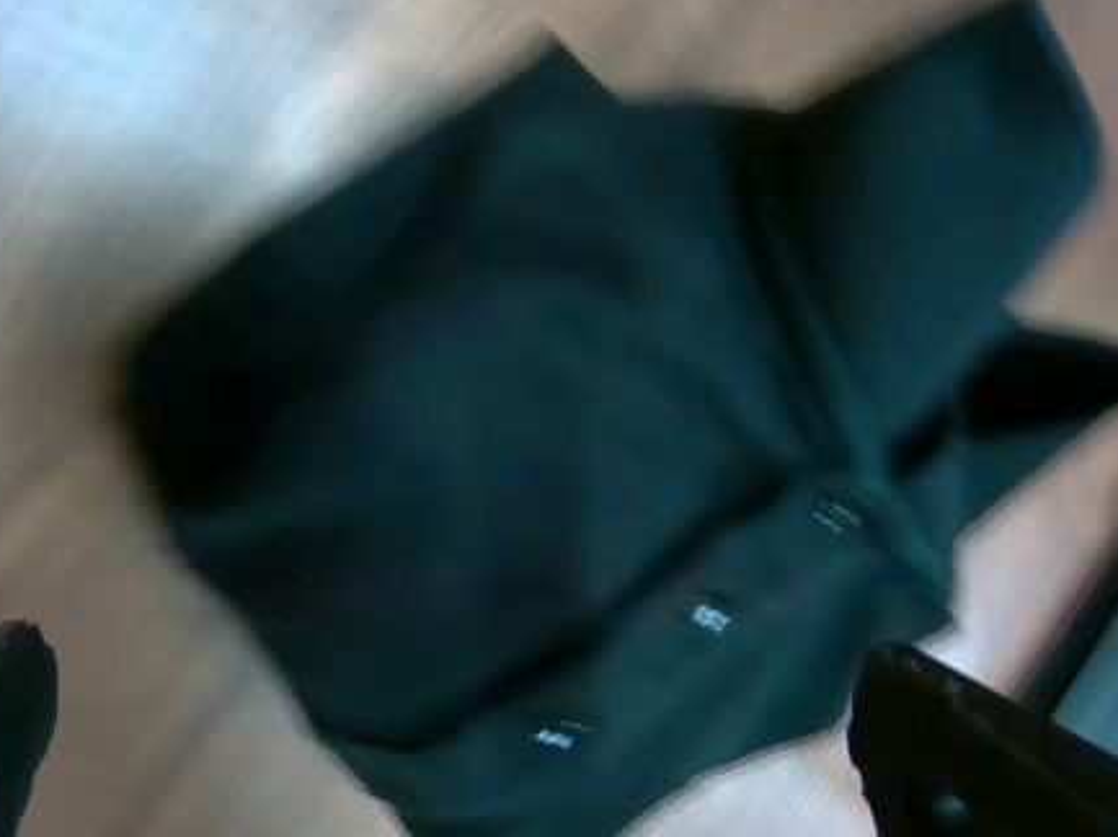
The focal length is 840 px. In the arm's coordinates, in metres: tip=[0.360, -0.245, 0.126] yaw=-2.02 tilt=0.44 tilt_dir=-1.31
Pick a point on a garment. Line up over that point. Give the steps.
Garment: at (592, 412)
Where the gripper would land: (313, 460)
Gap right in the image ≈ 0.061 m
Gap up in the image ≈ 0.009 m
Image right, in the arm's axes = (cos(yaw), sin(yaw)) = (cos(-2.02), sin(-2.02)) = (-0.434, -0.901)
Image up, in the arm's axes = (-sin(yaw), cos(yaw)) = (0.901, -0.434)
Move = gap right × image right + gap up × image up = 0.061 × (-0.434, -0.901) + 0.009 × (0.901, -0.434) = (-0.018, -0.059) m
Target = tip + move = (0.360, -0.245) + (-0.018, -0.059) = (0.342, -0.304) m
Length of the move = √((-0.018)² + (-0.059)²) = 0.062 m
Lined up to begin with (within 0.02 m)? 0.062 ≥ 0.02, so no
